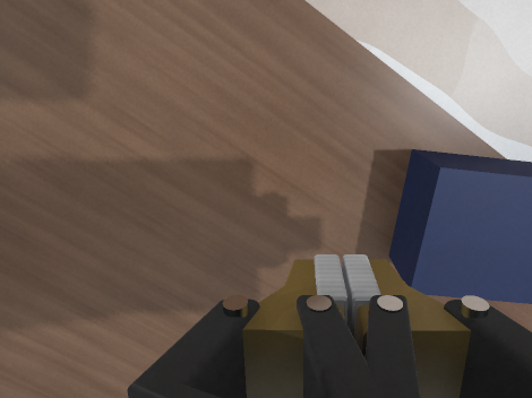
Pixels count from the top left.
Prompt: Left or right of the claw is the block at (x=489, y=228)?
Response: Right.

Prompt: Tool tip moves 5 centimetres along its heading. Still short of the block at (x=489, y=228) afterwards? True or false?
Response: False.

Prompt: Give the sideways, vertical and forward/back distances from the fingertips to pixel (x=440, y=215).
Response: 3.1 centimetres to the right / 1.2 centimetres up / 2.2 centimetres forward.

Prompt: Looking through the wrist camera, do I go up or down to face pixel (x=99, y=327) head-on?
Response: Down.

Prompt: Along the line the hand is pointing, how far ahead of the fingertips does pixel (x=99, y=327) lie?
Response: 4.2 centimetres.

Prompt: Pixel (x=99, y=327), left or right of the fingertips, and how much?
Response: 8.8 centimetres to the left.

